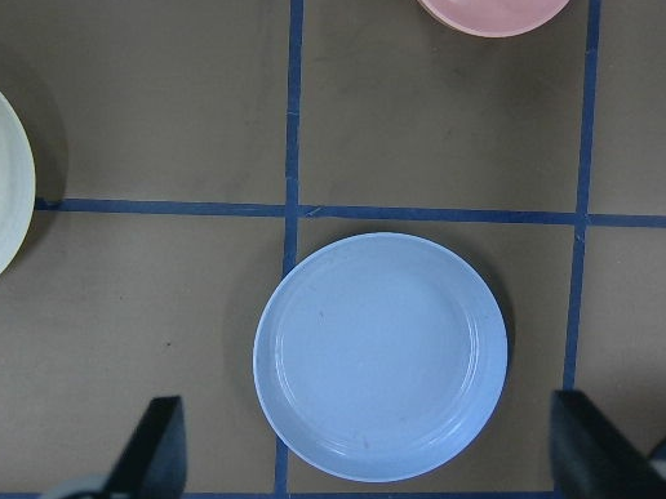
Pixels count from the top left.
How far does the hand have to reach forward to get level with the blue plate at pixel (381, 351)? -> Roughly 32.4 cm.
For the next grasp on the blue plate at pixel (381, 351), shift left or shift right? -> Right.
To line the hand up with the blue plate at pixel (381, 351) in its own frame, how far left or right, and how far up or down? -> Right by 3.8 cm; down by 10.5 cm.
